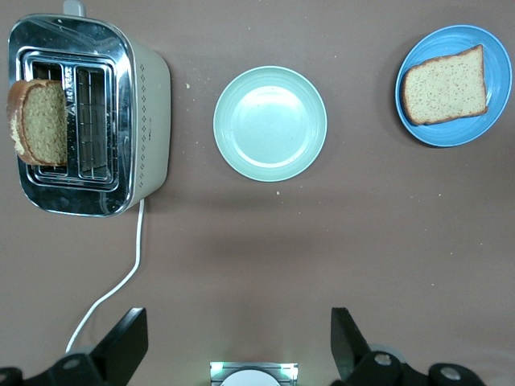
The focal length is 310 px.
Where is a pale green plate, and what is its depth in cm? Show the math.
Pixel: (269, 122)
Opposite edges: (270, 66), (270, 182)
Apparent size = 182 − 66 = 116 px
True size ≈ 20.0 cm
Distance from the camera = focal length × true size ÷ apparent size = 310 × 20.0 ÷ 116 = 53.4 cm
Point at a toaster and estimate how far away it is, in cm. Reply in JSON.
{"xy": [149, 121], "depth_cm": 44.4}
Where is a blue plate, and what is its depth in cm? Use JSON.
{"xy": [471, 127], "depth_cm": 55.9}
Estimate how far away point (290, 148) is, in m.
0.573
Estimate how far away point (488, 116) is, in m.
0.549
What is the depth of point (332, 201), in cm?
60.4
